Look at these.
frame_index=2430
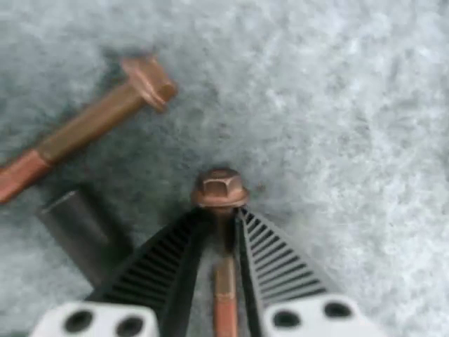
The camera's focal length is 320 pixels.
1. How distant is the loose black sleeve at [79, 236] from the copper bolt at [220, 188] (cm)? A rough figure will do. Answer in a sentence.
The segment joining the copper bolt at [220, 188] and the loose black sleeve at [79, 236] has a length of 5 cm.
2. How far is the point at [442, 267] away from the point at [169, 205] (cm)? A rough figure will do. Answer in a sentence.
Going straight from the point at [442, 267] to the point at [169, 205] covers 13 cm.
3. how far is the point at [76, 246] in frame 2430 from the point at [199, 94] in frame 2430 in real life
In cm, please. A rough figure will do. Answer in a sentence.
Going straight from the point at [199, 94] in frame 2430 to the point at [76, 246] in frame 2430 covers 7 cm.
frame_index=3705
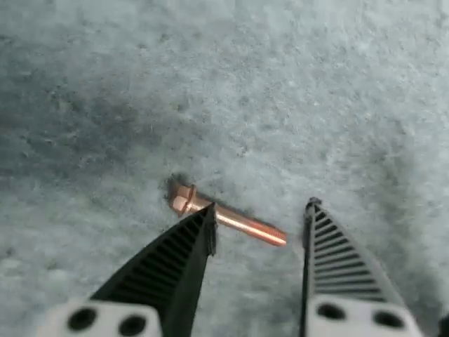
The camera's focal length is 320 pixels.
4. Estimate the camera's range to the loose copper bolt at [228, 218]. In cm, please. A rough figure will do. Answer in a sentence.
The loose copper bolt at [228, 218] has a depth from the camera of 19 cm.
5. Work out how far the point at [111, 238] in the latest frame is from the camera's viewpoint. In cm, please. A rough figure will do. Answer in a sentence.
The camera is separated from the point at [111, 238] in the latest frame by 17 cm.
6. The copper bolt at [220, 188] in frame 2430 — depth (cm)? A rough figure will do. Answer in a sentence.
The estimated depth of the copper bolt at [220, 188] in frame 2430 from the camera is 11 cm.
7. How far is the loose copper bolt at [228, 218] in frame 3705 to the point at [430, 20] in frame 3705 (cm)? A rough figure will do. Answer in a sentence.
Going straight from the loose copper bolt at [228, 218] in frame 3705 to the point at [430, 20] in frame 3705 covers 28 cm.
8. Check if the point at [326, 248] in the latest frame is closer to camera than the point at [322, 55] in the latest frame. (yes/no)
Yes.
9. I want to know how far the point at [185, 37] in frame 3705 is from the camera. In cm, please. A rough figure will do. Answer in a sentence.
The scene depth at the point at [185, 37] in frame 3705 is 22 cm.
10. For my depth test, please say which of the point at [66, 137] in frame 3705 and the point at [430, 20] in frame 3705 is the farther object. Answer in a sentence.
Of the point at [66, 137] in frame 3705 and the point at [430, 20] in frame 3705, the more remote from the camera is the point at [430, 20] in frame 3705.
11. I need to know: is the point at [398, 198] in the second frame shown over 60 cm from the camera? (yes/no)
No.
